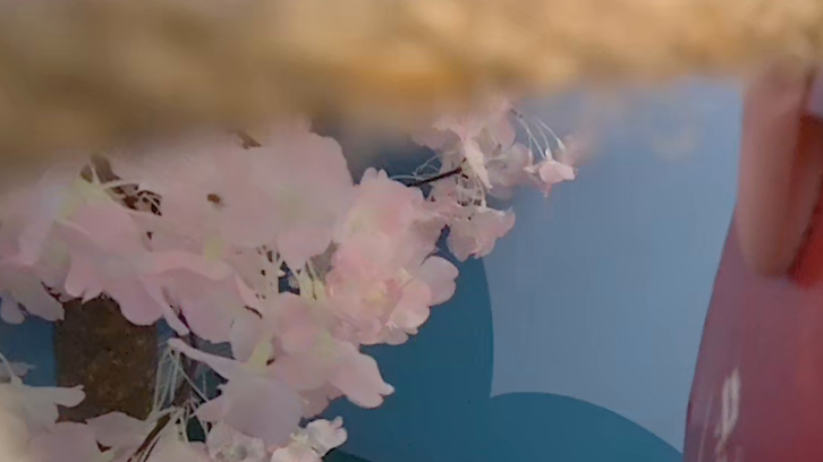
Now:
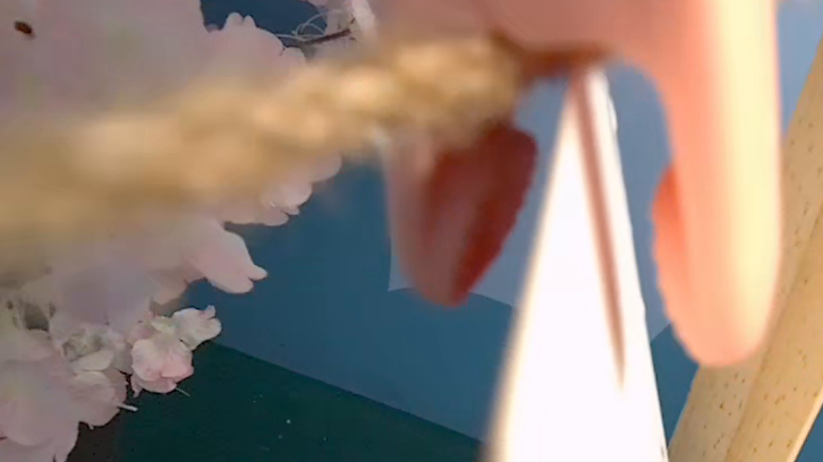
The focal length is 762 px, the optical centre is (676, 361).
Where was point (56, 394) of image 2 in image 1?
out of view
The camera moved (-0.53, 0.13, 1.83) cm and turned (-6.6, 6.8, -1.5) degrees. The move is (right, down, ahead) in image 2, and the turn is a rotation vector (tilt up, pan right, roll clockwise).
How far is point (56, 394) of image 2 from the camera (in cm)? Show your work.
Match in image 1: out of view, so can't triangulate
Depth by eye ≈ 25.9 cm
